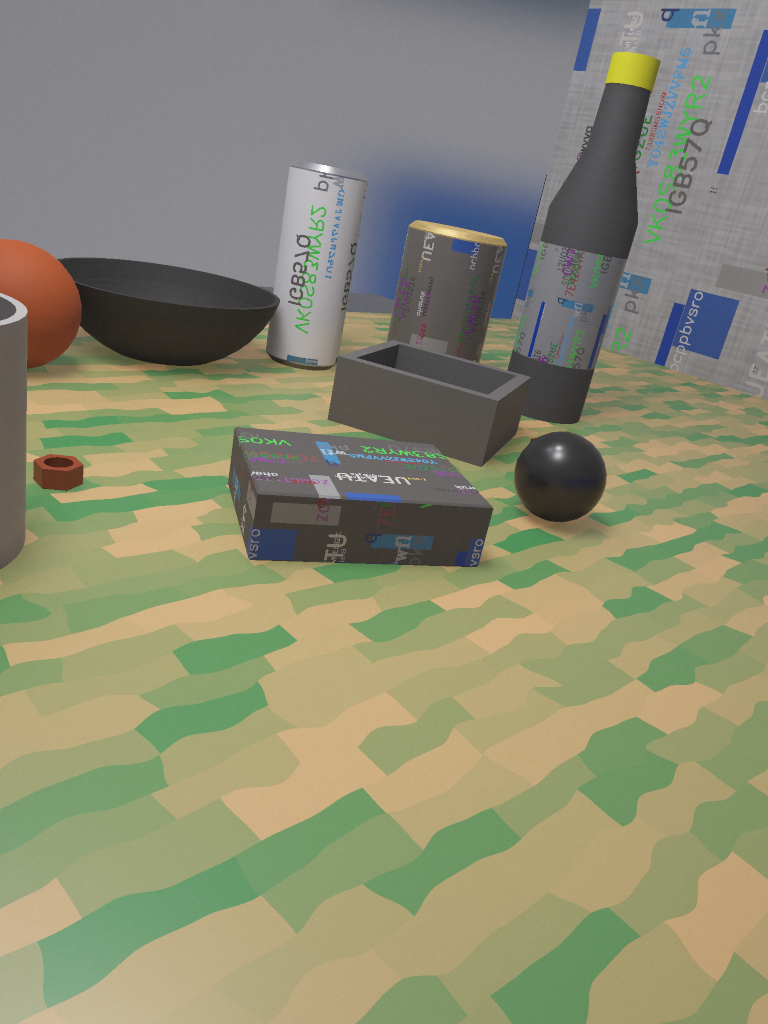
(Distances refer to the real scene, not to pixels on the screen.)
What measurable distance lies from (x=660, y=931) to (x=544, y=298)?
1.415 ft

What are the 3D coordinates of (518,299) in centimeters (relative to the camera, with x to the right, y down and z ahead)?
(17.5, -27.7, 101.5)

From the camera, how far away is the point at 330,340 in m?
0.551

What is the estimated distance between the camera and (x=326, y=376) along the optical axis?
21.60 inches

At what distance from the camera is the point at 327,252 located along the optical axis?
521 mm

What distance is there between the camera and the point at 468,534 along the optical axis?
30.3 centimetres

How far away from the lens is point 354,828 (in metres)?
0.176

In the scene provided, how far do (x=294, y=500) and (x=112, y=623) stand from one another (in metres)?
0.076

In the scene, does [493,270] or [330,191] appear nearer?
[330,191]

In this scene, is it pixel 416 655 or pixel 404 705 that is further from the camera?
pixel 416 655

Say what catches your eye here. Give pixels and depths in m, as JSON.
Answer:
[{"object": "nut", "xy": [58, 472], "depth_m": 0.301}]

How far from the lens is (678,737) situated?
231 mm

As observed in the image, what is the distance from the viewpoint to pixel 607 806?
19.8 cm

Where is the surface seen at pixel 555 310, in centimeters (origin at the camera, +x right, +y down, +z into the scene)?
(11.5, -13.5, 52.2)

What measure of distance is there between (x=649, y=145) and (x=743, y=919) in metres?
0.875

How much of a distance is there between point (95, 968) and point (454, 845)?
0.256 feet

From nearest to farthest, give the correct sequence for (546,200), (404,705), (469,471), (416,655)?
(404,705), (416,655), (469,471), (546,200)

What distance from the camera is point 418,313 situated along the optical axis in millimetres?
565
